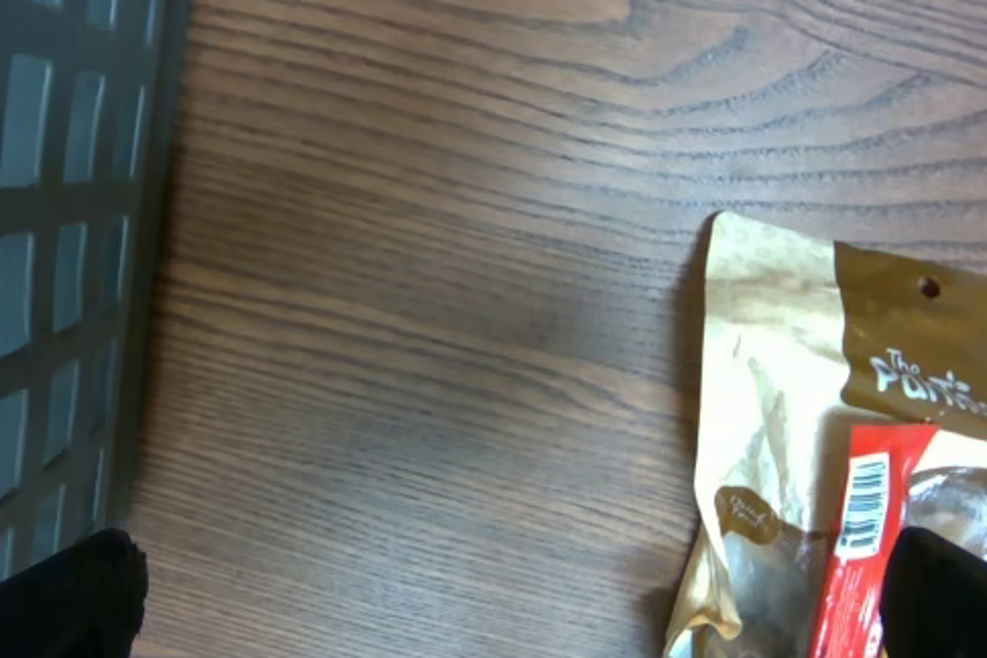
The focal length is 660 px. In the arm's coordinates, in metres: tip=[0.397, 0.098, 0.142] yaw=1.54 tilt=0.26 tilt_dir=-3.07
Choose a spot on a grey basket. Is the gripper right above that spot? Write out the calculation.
Grey basket: at (11, 60)
Going straight down, the gripper lands at: (508, 345)
Gap right in the picture ≈ -0.107 m
Gap up in the picture ≈ 0.080 m
Picture right, in the arm's axes = (cos(yaw), sin(yaw)) = (cos(1.54), sin(1.54)) = (0.031, 1.000)
Picture up, in the arm's axes = (-sin(yaw), cos(yaw)) = (-1.000, 0.031)
Move = gap right * picture right + gap up * picture up = -0.107 * (0.031, 1.000) + 0.080 * (-1.000, 0.031) = (-0.083, -0.105) m
New position = tip + move = (0.397, 0.098) + (-0.083, -0.105) = (0.314, -0.007) m
Length of the move = sqrt((-0.083)^2 + (-0.105)^2) = 0.134 m
Lined up (within 0.02 m)? 0.134 >= 0.02, so no
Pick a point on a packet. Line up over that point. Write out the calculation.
Packet: at (859, 335)
Going straight down, the gripper lands at: (508, 345)
Gap right in the picture ≈ 0.113 m
Gap up in the picture ≈ 0.010 m
Picture right, in the arm's axes = (cos(yaw), sin(yaw)) = (cos(1.54), sin(1.54)) = (0.031, 1.000)
Picture up, in the arm's axes = (-sin(yaw), cos(yaw)) = (-1.000, 0.031)
Move = gap right * picture right + gap up * picture up = 0.113 * (0.031, 1.000) + 0.010 * (-1.000, 0.031) = (-0.006, 0.113) m
New position = tip + move = (0.397, 0.098) + (-0.006, 0.113) = (0.391, 0.211) m
Length of the move = sqrt((-0.006)^2 + 0.113^2) = 0.113 m
Lined up before moving (within 0.02 m)? 0.113 >= 0.02, so no
